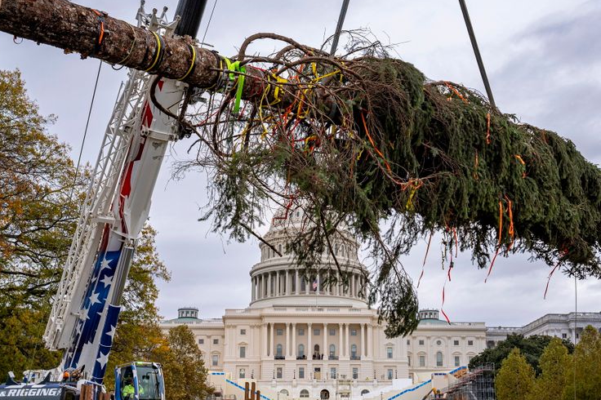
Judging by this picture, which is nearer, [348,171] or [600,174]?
[348,171]

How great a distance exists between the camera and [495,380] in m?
77.3

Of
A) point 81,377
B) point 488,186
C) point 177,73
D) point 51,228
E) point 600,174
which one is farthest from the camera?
point 51,228

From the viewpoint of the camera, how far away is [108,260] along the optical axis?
13187 millimetres

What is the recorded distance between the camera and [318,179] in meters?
7.25

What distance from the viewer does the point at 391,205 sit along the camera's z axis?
8383 millimetres

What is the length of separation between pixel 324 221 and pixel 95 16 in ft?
10.1

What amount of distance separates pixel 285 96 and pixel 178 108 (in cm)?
337

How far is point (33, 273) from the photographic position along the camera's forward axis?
2848 cm

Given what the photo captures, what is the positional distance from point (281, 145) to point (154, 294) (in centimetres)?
2752

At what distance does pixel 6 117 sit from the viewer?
24675 millimetres

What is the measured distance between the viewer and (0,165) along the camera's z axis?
17737 mm

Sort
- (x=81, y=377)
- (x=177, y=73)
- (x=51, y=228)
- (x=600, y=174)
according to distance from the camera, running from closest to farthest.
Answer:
1. (x=177, y=73)
2. (x=600, y=174)
3. (x=81, y=377)
4. (x=51, y=228)

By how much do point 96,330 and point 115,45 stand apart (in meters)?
7.87

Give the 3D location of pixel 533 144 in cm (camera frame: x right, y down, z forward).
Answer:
(301, -72, 982)

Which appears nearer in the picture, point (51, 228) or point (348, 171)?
point (348, 171)

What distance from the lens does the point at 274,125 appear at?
7.63 metres

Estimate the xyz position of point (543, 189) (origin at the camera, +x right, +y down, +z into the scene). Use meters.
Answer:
(3.03, -0.13, 9.49)

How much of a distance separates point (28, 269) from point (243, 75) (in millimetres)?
23809

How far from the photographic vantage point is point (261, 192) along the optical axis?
7.47m

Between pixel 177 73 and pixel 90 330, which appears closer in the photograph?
pixel 177 73

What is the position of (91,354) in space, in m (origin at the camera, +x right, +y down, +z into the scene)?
(-3.62, 2.68, 13.58)

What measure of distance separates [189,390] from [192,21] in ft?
193
